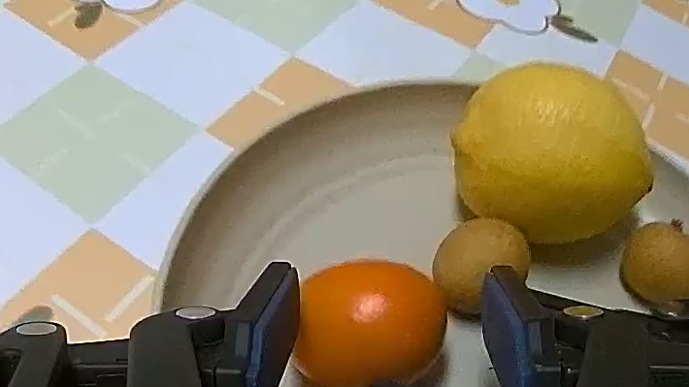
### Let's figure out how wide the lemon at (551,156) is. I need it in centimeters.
Around 5.9 cm, I'd say.

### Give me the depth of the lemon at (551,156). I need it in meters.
The lemon at (551,156) sits about 0.203 m away.

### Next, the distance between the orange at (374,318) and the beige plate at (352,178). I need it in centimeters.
About 6.8 cm.

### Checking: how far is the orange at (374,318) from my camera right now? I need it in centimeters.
I'd estimate 16.9 cm.

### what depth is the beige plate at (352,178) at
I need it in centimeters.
I'd say 23.0 cm.

